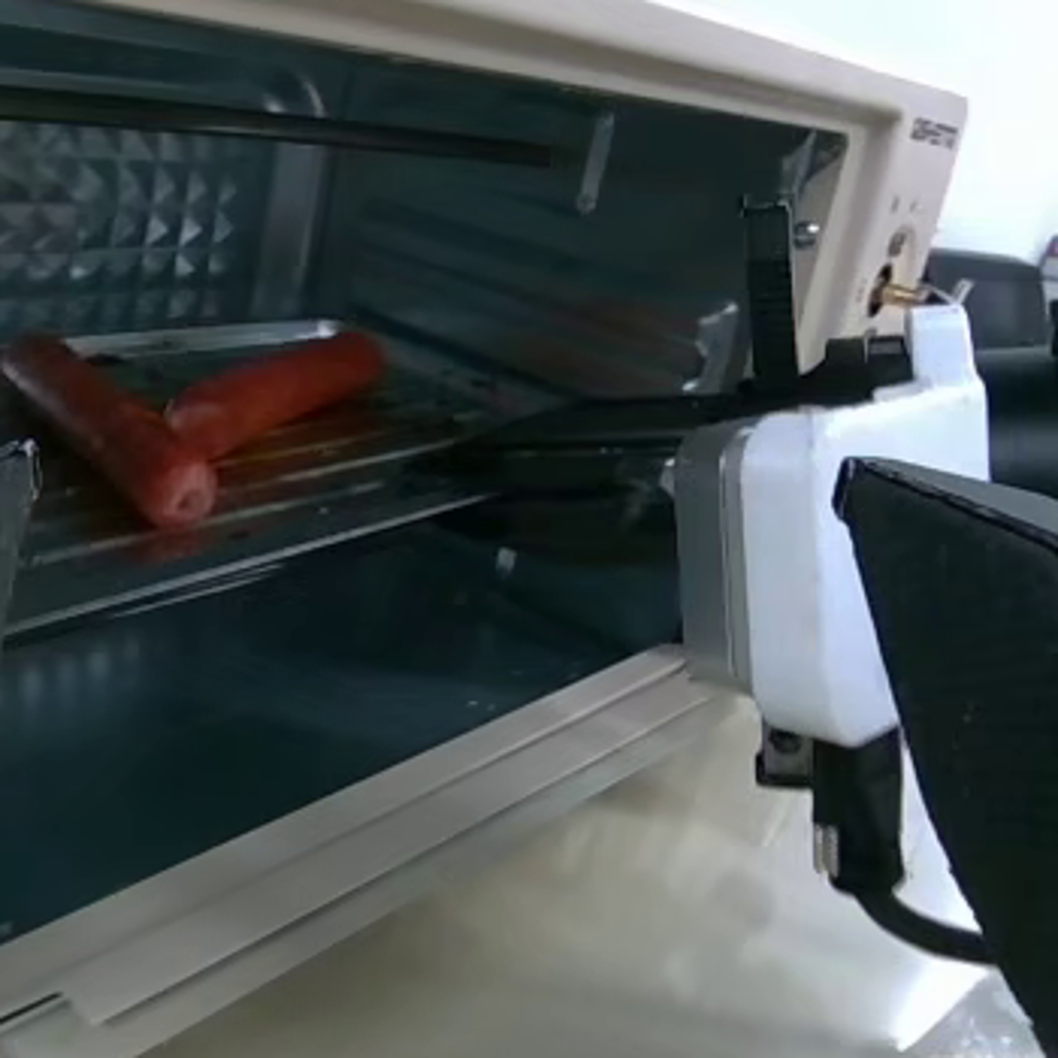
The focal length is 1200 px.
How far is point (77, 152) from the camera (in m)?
0.43
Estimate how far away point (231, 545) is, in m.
0.33
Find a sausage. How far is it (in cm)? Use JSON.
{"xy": [98, 418], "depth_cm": 36.4}
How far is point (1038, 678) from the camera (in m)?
0.08
